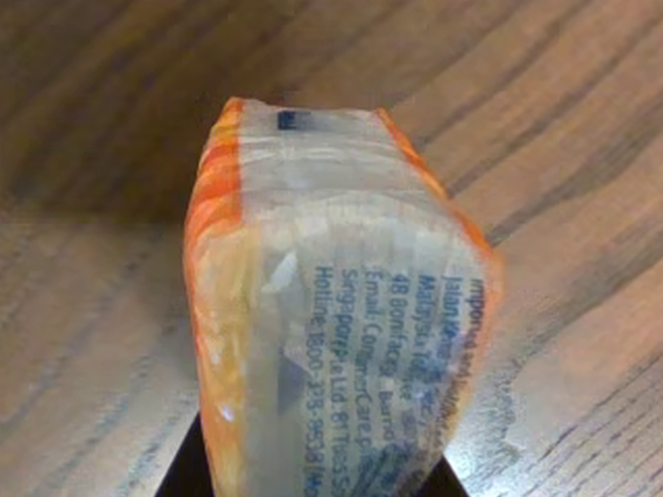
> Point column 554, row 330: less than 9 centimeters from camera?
Nope.
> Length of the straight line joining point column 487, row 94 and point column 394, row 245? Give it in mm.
About 79 millimeters.
